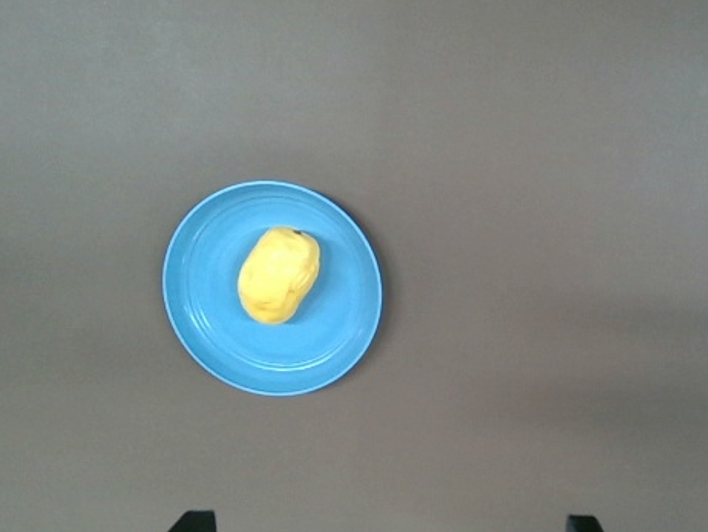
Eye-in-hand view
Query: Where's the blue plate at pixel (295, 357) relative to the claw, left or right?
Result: I'd say left.
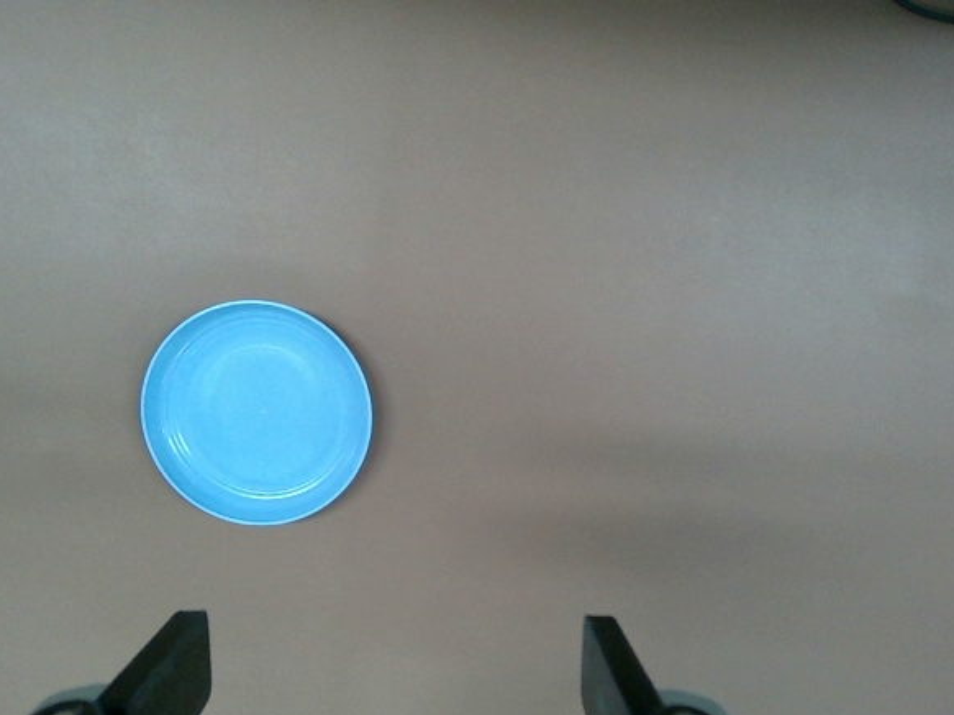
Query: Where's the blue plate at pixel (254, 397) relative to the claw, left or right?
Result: I'd say left.
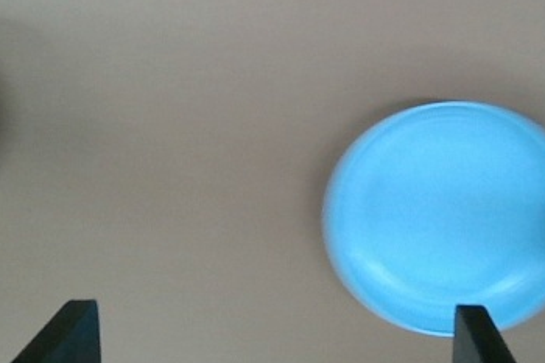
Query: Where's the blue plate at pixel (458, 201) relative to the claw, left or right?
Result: I'd say right.
